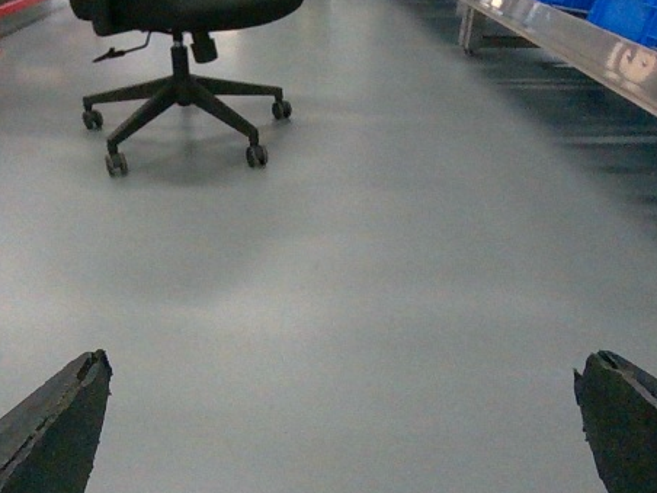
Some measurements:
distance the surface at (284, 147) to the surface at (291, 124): 0.20 m
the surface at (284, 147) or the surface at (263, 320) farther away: the surface at (284, 147)
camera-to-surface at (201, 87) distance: 1.63 m
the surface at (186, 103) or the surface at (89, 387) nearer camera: the surface at (89, 387)
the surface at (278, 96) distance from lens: 1.85 m
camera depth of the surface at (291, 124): 1.84 m
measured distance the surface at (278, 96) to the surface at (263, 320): 1.04 m
